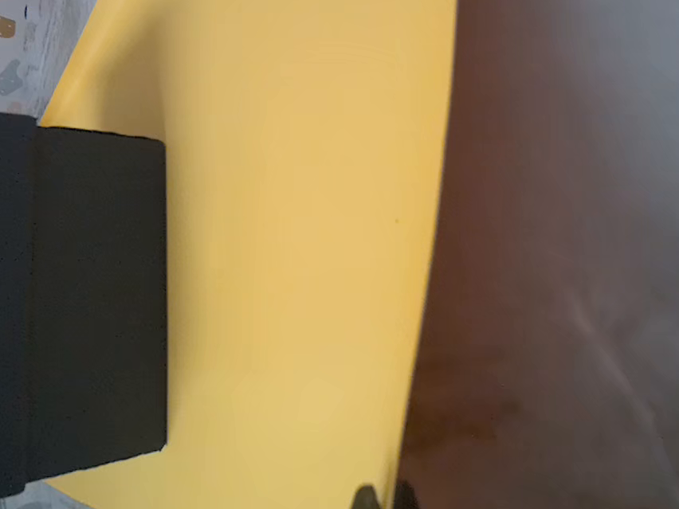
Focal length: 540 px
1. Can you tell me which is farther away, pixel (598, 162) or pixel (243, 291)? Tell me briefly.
As for pixel (598, 162) and pixel (243, 291), the farther away is pixel (243, 291).
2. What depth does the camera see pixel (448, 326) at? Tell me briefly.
The estimated depth of pixel (448, 326) from the camera is 11 cm.
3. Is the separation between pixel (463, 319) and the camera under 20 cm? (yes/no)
Yes.
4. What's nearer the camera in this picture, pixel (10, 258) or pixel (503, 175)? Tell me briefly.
Of the two, pixel (10, 258) and pixel (503, 175), the one nearest the camera is pixel (503, 175).
